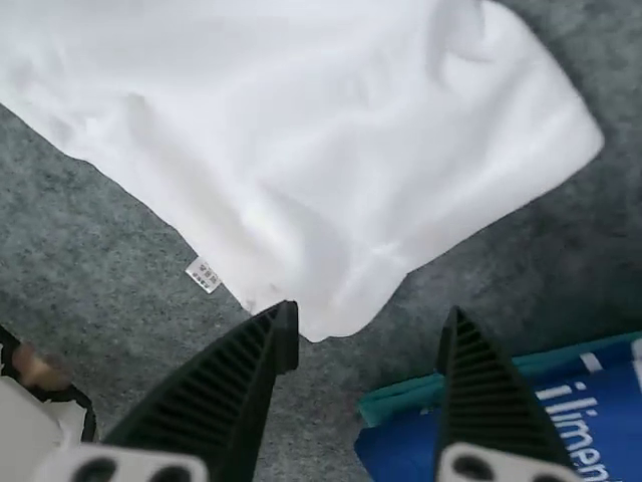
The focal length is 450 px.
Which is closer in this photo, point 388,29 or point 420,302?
point 388,29

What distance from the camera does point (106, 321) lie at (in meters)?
0.223

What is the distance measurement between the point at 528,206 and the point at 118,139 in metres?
0.160

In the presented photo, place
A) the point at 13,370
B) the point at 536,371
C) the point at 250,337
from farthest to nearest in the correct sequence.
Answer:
the point at 13,370
the point at 536,371
the point at 250,337

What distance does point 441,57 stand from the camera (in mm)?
152

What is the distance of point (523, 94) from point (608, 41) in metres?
0.030

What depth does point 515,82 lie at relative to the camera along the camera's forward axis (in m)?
0.152

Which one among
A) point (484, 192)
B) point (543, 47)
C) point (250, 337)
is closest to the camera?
point (250, 337)

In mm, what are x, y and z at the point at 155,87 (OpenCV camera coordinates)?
(-64, -56, 166)

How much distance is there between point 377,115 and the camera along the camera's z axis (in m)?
0.163

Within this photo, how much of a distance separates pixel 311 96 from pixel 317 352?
0.397 ft

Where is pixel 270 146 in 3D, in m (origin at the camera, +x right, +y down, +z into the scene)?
(-0.023, -0.036, 0.172)

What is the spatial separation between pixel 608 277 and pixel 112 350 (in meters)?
0.233

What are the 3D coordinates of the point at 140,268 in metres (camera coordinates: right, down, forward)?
(-0.086, 0.012, 0.205)

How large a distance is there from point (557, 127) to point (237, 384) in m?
0.131

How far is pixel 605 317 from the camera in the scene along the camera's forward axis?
19.5cm

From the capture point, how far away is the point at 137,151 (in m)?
0.178

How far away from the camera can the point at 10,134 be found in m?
0.180

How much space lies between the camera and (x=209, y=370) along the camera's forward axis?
9.9 cm

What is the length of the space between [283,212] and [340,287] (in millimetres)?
41

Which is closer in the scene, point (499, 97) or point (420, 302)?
point (499, 97)

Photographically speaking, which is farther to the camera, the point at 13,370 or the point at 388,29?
the point at 13,370

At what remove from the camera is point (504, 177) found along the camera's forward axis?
0.163 m
